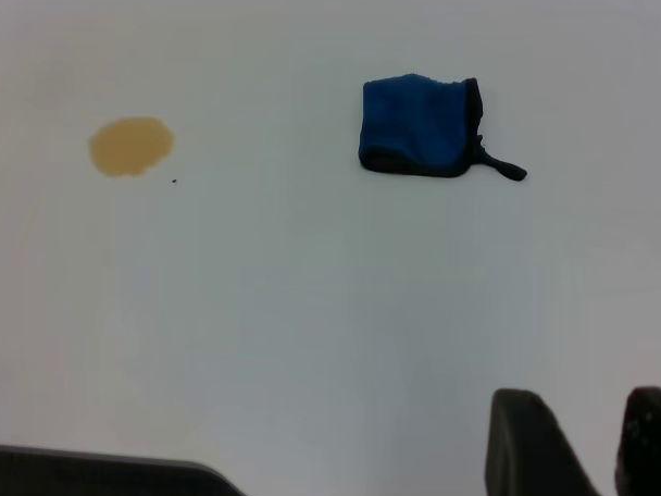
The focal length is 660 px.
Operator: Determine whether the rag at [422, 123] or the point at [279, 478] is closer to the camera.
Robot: The point at [279, 478]
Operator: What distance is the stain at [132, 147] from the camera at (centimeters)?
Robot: 61.7cm
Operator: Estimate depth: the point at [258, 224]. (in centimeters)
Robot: 57.4cm
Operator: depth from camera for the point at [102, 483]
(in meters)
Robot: 0.470m
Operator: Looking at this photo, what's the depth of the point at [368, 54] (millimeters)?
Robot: 683mm
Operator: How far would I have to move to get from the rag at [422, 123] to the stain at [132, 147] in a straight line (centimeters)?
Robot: 27.1cm
